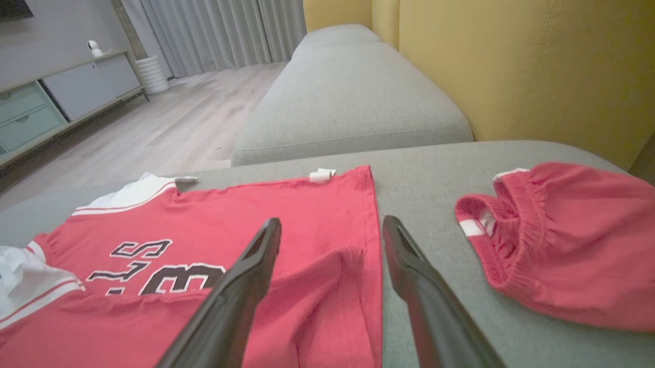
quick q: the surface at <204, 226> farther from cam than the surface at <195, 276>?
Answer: yes
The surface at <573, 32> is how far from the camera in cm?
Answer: 34.6 cm
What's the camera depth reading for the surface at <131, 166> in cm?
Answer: 138.1 cm
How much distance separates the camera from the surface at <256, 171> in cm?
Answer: 38.8 cm
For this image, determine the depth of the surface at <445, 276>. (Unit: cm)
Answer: 20.1 cm
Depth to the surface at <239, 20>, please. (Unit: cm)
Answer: 302.7 cm
